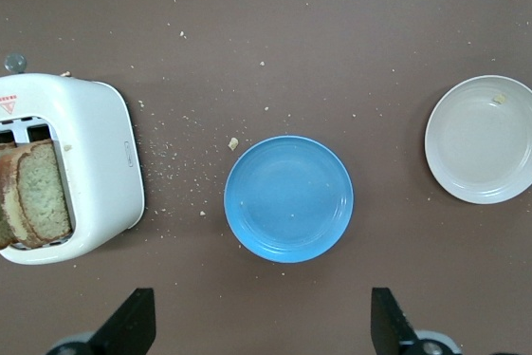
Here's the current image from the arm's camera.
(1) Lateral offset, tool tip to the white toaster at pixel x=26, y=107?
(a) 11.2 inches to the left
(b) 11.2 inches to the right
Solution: a
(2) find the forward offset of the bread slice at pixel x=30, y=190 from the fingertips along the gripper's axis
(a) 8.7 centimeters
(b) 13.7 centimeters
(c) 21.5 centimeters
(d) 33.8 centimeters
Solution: c
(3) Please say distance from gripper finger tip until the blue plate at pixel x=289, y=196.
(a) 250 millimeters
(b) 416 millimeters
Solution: b
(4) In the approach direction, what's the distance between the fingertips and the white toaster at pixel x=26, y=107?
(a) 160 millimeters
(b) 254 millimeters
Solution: b
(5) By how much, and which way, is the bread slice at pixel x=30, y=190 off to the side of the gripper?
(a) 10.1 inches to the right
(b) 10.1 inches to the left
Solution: b
